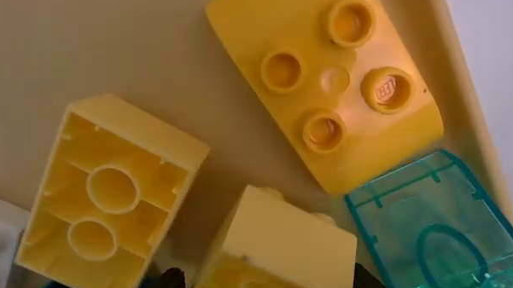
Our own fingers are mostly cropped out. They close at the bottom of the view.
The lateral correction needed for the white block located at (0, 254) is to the left.
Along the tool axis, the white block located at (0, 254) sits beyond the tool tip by 1.2 cm.
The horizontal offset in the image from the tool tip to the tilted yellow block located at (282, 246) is 0.4 cm to the right.
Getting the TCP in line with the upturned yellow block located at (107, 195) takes 4.1 cm to the left and 2.8 cm up.
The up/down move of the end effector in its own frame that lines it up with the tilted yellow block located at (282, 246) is 2.1 cm up.
